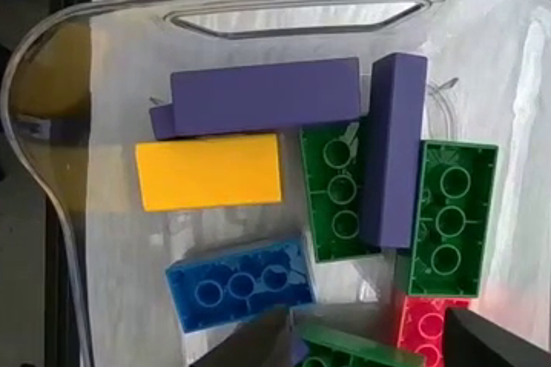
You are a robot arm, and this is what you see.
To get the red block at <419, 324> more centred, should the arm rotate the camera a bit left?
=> no
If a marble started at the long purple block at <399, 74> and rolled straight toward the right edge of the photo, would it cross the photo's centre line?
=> no
